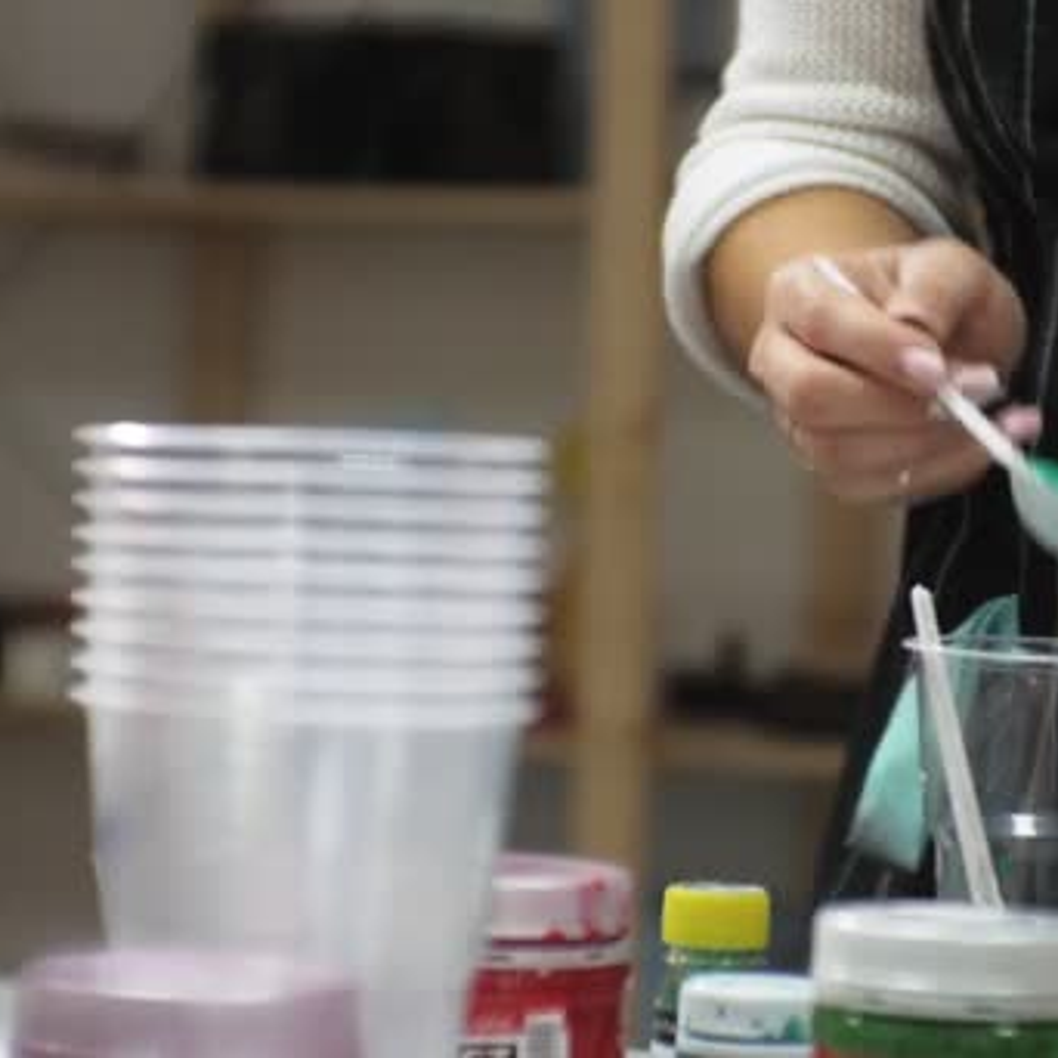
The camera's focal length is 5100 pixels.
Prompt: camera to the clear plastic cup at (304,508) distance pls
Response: 112cm

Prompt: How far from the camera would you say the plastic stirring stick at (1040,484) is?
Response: 126cm

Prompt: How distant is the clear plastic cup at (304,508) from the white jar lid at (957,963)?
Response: 19cm

